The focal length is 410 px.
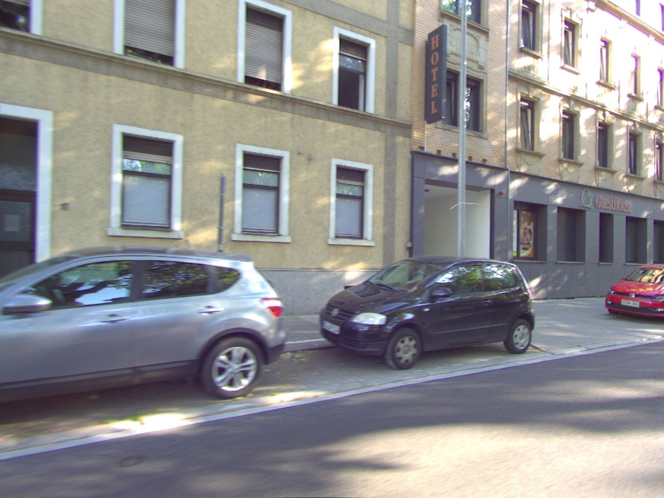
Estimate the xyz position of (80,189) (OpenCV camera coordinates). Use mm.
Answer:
(-4773, -1082, 7611)

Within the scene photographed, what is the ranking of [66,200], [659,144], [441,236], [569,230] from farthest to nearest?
[659,144]
[569,230]
[441,236]
[66,200]

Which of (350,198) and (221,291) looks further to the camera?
(350,198)

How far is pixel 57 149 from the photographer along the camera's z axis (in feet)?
24.3

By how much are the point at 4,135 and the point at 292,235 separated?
20.1 feet

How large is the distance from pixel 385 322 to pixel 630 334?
21.6 feet

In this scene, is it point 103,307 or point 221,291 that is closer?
point 103,307

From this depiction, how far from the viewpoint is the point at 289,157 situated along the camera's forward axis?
388 inches

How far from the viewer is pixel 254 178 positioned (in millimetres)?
9677

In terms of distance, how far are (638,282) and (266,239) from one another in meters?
10.1

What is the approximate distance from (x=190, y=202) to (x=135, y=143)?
5.10 feet

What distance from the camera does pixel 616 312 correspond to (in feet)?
39.1

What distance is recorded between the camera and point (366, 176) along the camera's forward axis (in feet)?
36.2

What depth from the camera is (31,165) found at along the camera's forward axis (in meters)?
7.94

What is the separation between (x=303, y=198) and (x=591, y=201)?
513 inches

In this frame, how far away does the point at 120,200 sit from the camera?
8191mm

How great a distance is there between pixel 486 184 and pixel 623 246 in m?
10.9

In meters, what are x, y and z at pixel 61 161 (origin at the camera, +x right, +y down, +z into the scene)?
(-5.03, -1.56, 7.43)

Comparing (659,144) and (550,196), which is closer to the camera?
(550,196)

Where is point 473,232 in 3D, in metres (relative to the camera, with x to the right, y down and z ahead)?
(4.78, -0.54, 14.04)

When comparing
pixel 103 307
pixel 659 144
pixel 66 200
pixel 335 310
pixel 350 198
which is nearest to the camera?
pixel 103 307

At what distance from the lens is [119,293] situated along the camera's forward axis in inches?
165

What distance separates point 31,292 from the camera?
3.57m
